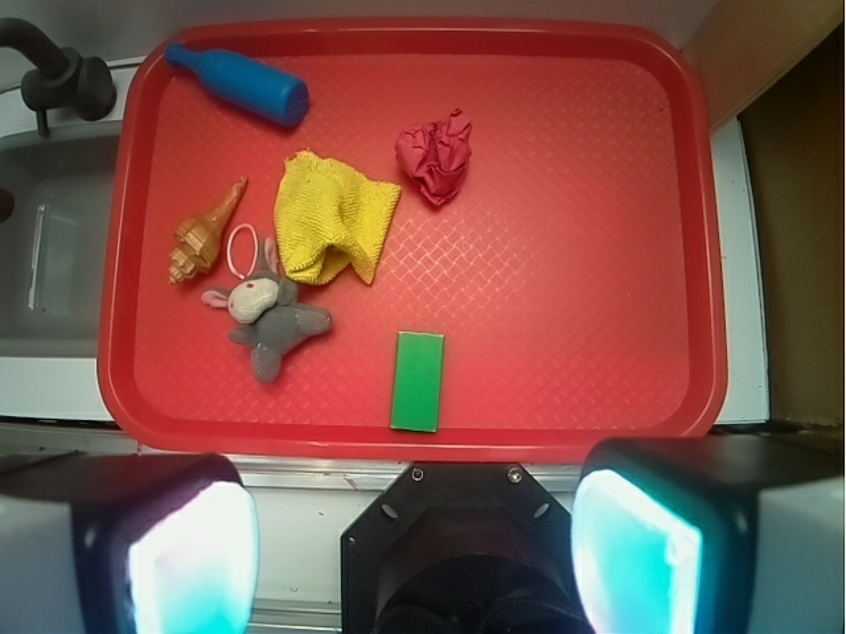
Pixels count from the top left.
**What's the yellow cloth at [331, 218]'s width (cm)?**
roughly 7.5 centimeters

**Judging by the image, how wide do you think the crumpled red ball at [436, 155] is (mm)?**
roughly 43 millimeters

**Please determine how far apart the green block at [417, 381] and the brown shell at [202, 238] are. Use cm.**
roughly 16.7 centimeters

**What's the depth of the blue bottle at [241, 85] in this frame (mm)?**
roughly 291 millimeters

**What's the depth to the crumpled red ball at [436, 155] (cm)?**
roughly 27.0 centimeters

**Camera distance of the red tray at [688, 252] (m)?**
roughly 0.289 meters

